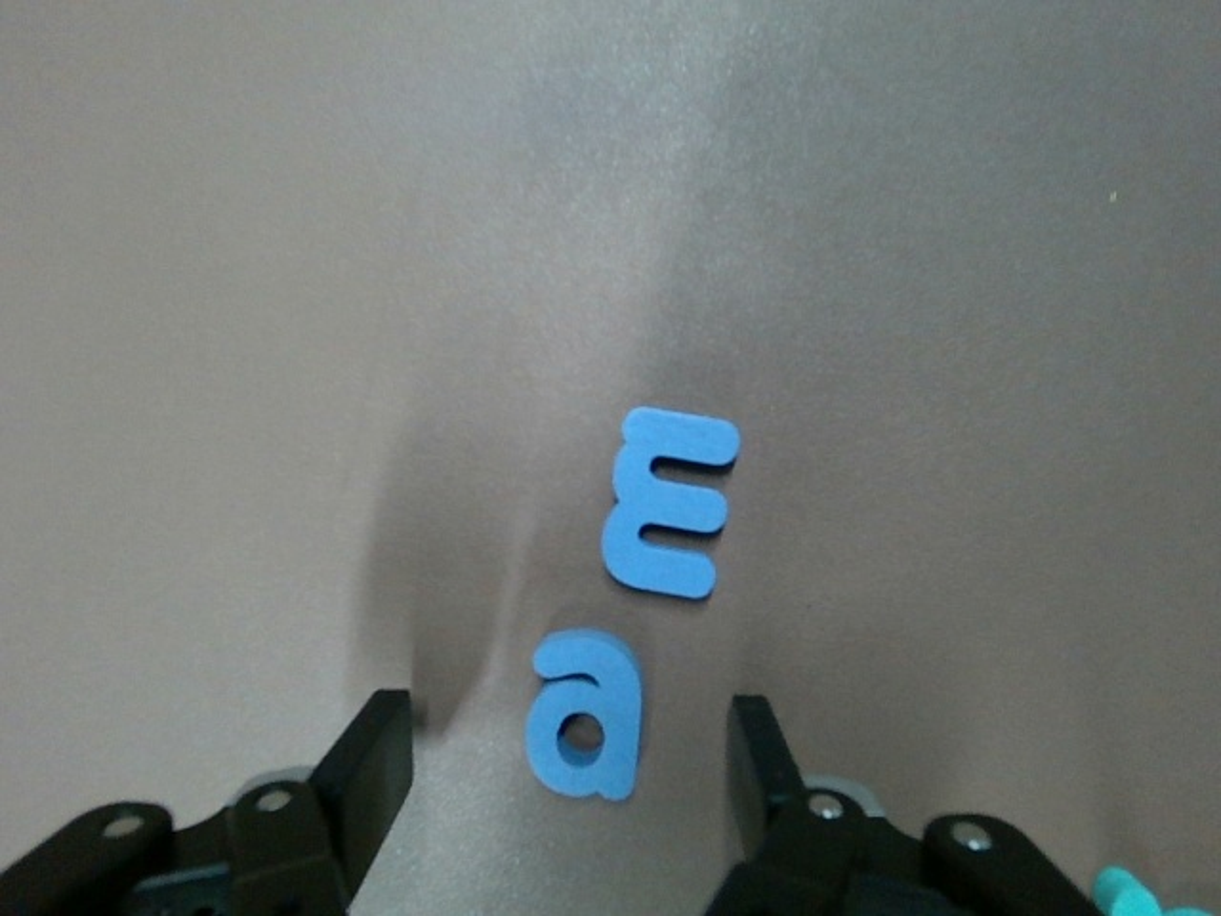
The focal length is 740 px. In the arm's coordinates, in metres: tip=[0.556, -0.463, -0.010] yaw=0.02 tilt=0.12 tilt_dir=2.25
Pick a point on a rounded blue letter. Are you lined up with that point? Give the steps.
Rounded blue letter: at (582, 712)
Spot straight below the gripper: (570, 745)
Gap right in the picture ≈ 0.003 m
Gap up in the picture ≈ 0.009 m
Picture right, in the arm's axes = (cos(yaw), sin(yaw)) = (cos(0.02), sin(0.02)) = (1.000, 0.020)
Picture up, in the arm's axes = (-sin(yaw), cos(yaw)) = (-0.020, 1.000)
Move = gap right × picture right + gap up × picture up = 0.003 × (1.000, 0.020) + 0.009 × (-0.020, 1.000) = (0.003, 0.009) m
Target = tip + move = (0.556, -0.463) + (0.003, 0.009) = (0.559, -0.454) m
Length of the move = √(0.003² + 0.009²) = 0.009 m
Lined up (within 0.02 m)? 0.009 < 0.02, so yes
